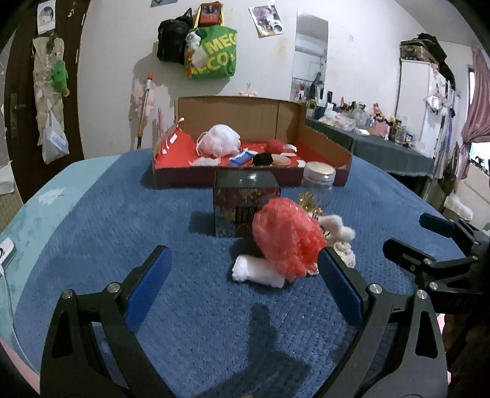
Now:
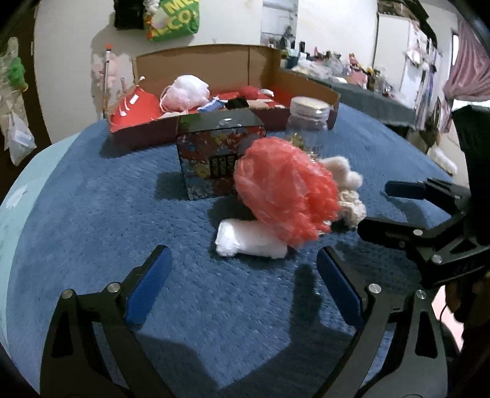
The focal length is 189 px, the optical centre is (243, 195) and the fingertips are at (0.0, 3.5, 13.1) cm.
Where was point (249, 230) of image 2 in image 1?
[258, 264]
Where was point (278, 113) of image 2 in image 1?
[296, 173]
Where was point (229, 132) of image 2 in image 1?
[253, 191]
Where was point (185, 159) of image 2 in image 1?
[218, 206]
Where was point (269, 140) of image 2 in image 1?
[281, 201]
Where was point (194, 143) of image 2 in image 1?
[226, 195]
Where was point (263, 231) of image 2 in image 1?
[268, 266]
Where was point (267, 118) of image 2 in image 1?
[286, 176]
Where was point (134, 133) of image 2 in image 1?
[174, 173]
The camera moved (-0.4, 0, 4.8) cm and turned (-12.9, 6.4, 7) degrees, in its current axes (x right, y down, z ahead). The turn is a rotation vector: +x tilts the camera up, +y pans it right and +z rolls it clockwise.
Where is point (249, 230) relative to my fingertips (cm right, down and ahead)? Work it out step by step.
In image 1: (258, 264)
Lens distortion: too large to triangulate
Depth ≈ 12.5 cm
Right of the camera = (x − centre x) × depth ÷ focal length = (249 − 243) × 12.5 ÷ 189 = 0.4 cm
Down from the camera = (y − centre y) × depth ÷ focal length = (230 − 195) × 12.5 ÷ 189 = 2.3 cm
From the fingertips = (right, down, depth) − fingertips = (0.4, 2.3, 12.5) − (0.0, 3.5, 13.1) = (0.4, -1.2, -0.6) cm
Between the fingers? maybe
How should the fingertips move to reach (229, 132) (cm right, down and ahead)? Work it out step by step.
In image 1: (253, 191)
Lens distortion: too large to triangulate
Depth ≈ 13.0 cm
Right of the camera ≈ -1.0 cm
Down from the camera ≈ -4.5 cm
From the fingertips = (right, down, depth) − fingertips = (-1.0, -4.5, 13.0) − (0.0, 3.5, 13.1) = (-1.0, -8.0, -0.1) cm
Between the fingers? no
